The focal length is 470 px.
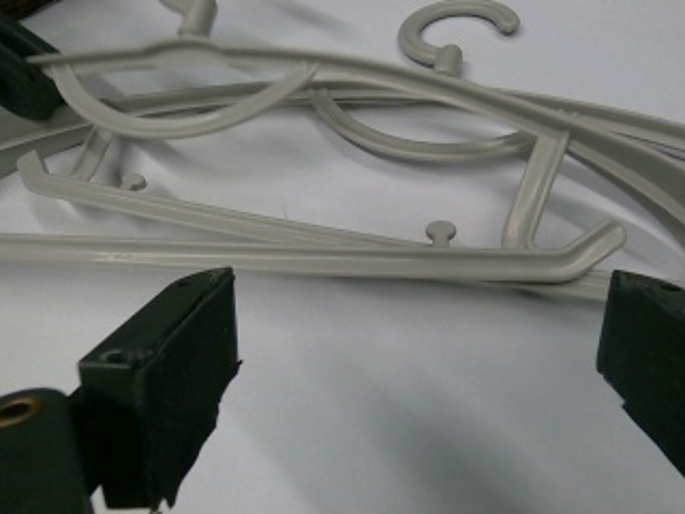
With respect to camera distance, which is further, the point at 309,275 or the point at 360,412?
the point at 309,275

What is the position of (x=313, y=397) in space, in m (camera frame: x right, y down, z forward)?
(-0.009, 0.046, 0.153)

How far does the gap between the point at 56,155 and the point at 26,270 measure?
69 millimetres

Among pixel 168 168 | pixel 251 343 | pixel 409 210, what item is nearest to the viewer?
pixel 251 343

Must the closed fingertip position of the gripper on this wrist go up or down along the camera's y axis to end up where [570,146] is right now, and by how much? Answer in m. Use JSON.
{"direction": "up", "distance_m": 0.053}

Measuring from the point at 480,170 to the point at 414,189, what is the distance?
30 mm

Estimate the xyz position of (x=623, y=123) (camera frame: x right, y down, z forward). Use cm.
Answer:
(12.0, -5.7, 19.0)

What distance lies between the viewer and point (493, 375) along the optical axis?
14.6 centimetres

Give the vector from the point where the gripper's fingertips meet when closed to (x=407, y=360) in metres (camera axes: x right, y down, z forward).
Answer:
(0.006, 0.028, 0.043)

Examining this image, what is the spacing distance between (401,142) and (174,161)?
0.359ft

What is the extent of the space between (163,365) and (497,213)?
14.7 cm

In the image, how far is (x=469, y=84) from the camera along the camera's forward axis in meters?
0.20

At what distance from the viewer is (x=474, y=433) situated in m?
0.14

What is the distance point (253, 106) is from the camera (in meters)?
0.22

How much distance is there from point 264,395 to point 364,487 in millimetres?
44

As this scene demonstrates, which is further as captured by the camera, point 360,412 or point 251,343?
point 251,343

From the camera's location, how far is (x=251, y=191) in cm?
20.9

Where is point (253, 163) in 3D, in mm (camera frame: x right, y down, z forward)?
(-41, -43, 219)

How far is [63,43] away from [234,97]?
15.8 cm

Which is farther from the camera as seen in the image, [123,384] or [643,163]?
[643,163]

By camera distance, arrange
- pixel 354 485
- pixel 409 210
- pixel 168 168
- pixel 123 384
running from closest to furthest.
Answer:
pixel 123 384 → pixel 354 485 → pixel 409 210 → pixel 168 168

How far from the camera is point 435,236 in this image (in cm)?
17.7

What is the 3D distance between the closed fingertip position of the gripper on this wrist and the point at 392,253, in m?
0.05

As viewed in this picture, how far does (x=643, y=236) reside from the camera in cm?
16.5

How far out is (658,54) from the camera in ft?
0.72

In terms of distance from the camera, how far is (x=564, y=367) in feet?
0.47

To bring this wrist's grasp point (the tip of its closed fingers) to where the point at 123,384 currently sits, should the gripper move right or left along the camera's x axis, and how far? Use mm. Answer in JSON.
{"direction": "left", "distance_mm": 45}
